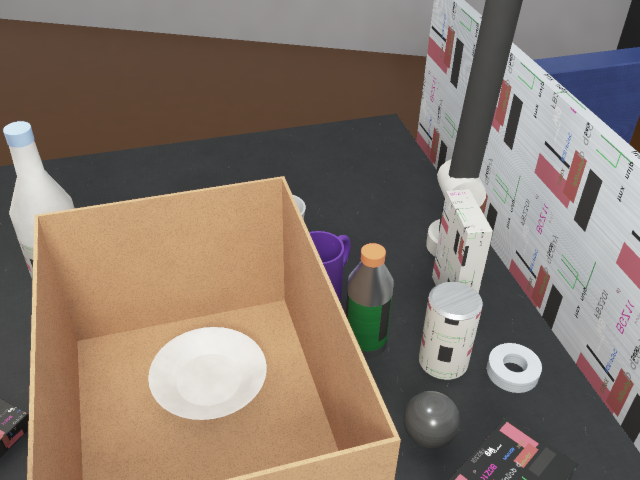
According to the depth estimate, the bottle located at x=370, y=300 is 0.863 meters from the camera.
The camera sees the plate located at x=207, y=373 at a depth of 0.901 meters.
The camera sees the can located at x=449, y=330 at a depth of 0.845 meters.
